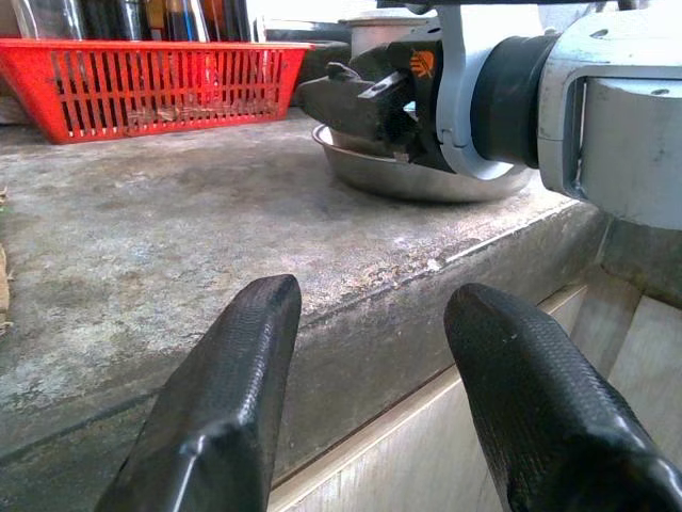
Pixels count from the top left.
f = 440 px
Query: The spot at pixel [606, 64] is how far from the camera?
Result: I'd estimate 12.0 cm.
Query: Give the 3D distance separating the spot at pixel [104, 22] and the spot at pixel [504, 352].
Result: Best guess: 46.2 cm.
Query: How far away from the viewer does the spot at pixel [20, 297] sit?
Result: Looks like 16.3 cm.
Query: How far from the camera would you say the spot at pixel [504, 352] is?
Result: Depth: 7.5 cm.
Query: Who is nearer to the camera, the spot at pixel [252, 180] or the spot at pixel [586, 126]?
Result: The spot at pixel [586, 126], it seems.
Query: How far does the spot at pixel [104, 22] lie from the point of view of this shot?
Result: Approximately 39.2 cm.
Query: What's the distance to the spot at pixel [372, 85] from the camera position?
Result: 18.9 cm, roughly.
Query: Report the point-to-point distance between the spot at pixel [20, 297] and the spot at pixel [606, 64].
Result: That's roughly 21.2 cm.
